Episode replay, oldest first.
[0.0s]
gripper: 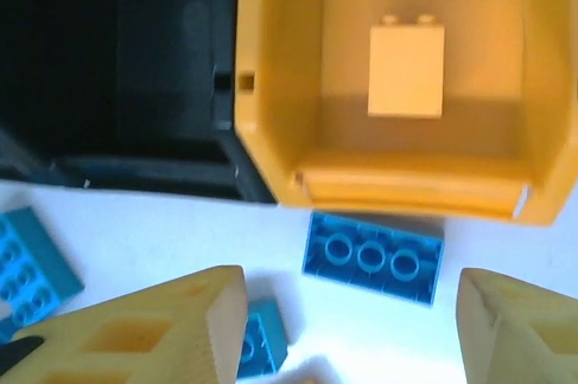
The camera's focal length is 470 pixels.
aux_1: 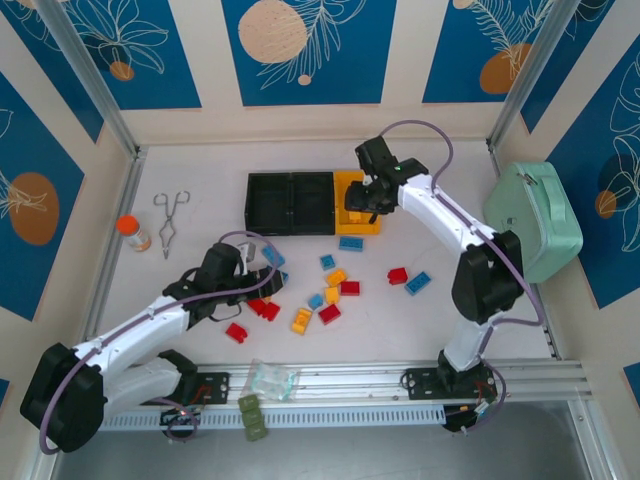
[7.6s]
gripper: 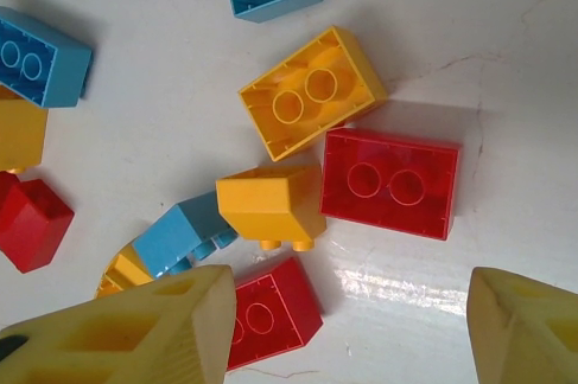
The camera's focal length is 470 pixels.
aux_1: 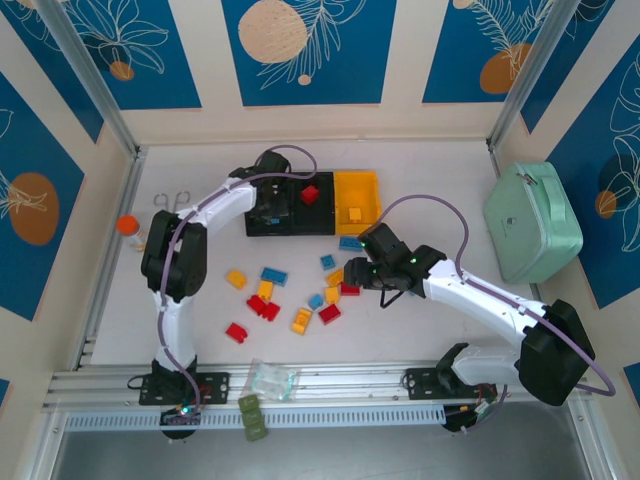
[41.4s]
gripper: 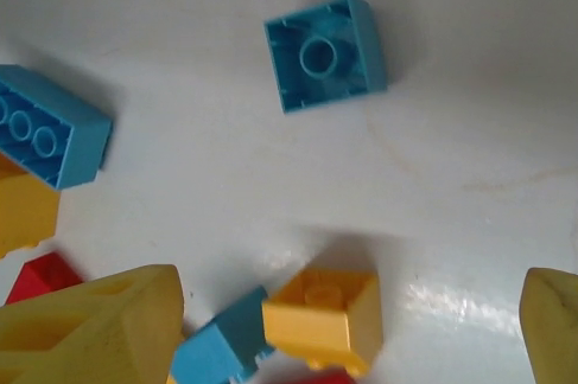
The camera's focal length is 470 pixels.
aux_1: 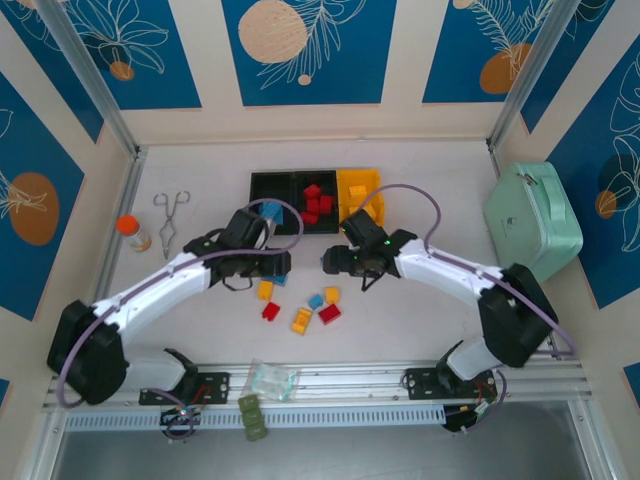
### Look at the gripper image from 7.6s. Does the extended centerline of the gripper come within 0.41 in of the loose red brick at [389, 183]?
Nope.

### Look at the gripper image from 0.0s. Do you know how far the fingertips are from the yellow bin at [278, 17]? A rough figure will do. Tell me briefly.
Around 5 in to the yellow bin at [278, 17].

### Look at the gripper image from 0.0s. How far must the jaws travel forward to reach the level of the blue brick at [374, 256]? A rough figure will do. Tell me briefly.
4 in.

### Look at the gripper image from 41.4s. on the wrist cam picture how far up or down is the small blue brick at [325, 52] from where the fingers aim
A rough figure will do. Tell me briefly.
Estimate: 1 in up.

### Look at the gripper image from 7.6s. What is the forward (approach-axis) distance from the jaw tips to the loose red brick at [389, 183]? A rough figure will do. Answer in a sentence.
The loose red brick at [389, 183] is 3 in ahead.

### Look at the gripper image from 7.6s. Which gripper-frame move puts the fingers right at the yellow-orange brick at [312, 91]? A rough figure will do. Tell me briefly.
Approximately 1 in left, 0 in up and 4 in forward.

